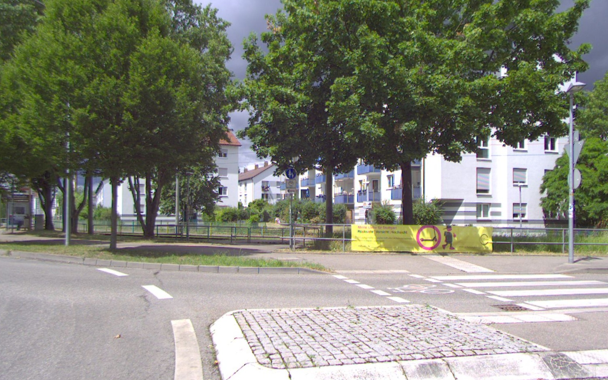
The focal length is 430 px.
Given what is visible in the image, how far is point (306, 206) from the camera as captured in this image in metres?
49.6

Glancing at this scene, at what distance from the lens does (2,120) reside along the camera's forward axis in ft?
48.5

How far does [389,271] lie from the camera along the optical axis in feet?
36.5

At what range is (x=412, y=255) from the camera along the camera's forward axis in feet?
45.0

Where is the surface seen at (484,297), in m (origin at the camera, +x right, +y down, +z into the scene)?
(3.32, 1.90, 7.90)

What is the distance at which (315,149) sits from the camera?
17.1 m

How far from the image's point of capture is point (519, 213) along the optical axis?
35.4m

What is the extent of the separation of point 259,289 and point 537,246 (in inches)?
494

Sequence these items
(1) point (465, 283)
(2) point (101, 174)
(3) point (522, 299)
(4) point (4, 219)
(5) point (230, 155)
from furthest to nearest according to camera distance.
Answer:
(5) point (230, 155), (4) point (4, 219), (2) point (101, 174), (1) point (465, 283), (3) point (522, 299)

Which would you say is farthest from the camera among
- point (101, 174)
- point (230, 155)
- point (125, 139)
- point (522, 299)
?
point (230, 155)

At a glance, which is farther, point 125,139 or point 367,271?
point 125,139

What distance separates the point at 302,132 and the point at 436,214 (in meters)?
21.3

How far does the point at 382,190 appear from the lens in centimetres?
4121

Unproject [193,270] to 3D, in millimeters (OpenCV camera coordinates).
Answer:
(-2771, 1945, 10528)

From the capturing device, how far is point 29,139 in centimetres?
1201

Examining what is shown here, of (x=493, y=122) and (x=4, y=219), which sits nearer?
(x=493, y=122)

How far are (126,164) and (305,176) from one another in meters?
46.4

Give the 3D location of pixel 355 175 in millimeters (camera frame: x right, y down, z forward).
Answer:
(5592, -1557, 46764)

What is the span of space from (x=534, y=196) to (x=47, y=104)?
35.7m

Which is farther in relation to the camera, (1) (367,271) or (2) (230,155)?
(2) (230,155)

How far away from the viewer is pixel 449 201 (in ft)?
112

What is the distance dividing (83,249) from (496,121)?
14911 millimetres

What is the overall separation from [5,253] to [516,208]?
1228 inches
